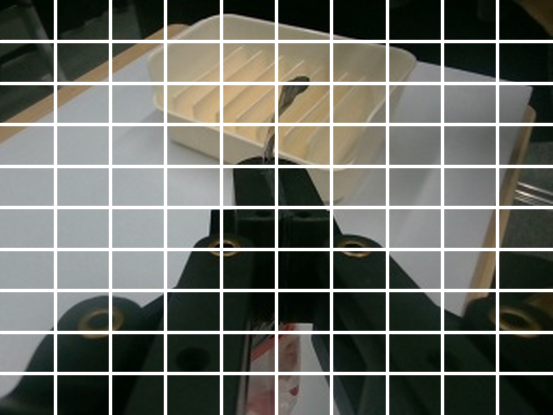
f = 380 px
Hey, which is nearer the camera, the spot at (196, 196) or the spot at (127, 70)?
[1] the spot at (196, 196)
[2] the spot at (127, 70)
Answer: 1
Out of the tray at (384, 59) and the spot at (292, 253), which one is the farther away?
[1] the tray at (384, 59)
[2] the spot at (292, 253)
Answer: 1
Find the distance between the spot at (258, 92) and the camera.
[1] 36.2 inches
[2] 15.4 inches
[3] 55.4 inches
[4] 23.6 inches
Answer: 2
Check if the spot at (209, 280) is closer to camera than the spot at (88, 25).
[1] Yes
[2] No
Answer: 1
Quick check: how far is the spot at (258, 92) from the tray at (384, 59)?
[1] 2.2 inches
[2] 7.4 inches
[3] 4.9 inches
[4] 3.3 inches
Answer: 3
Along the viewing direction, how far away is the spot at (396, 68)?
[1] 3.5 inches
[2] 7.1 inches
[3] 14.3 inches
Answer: 3
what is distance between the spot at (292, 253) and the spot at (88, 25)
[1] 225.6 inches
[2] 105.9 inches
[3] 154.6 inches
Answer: 2
